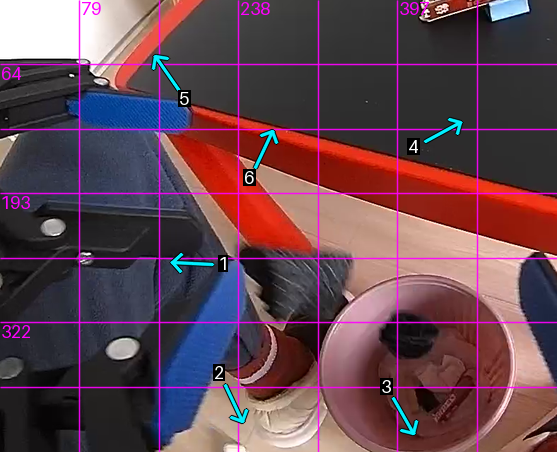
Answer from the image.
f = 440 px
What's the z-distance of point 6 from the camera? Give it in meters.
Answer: Around 0.287 m
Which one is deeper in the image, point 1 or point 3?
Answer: Point 3
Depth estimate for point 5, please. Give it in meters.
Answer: Around 0.409 m
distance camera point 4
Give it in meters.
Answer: Around 0.230 m
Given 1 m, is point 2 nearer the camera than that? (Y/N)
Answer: Y
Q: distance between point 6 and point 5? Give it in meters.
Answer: Around 0.204 m
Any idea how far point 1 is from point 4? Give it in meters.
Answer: Around 0.238 m
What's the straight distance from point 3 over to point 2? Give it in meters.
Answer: Around 0.283 m
